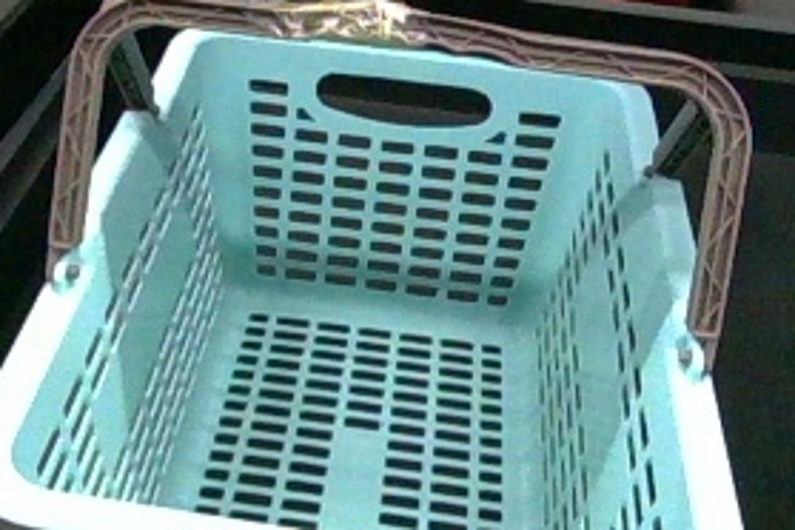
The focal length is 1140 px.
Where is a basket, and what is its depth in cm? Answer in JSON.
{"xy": [351, 434], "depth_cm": 69.8}
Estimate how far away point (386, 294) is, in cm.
78.2
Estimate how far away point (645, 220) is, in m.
0.569
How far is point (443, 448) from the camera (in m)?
0.694
